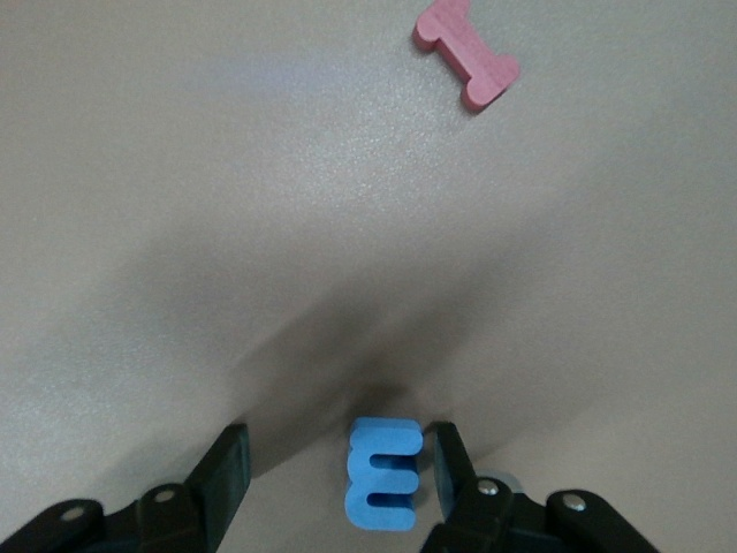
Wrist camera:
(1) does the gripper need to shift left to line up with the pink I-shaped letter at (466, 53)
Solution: no
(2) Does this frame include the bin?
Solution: no
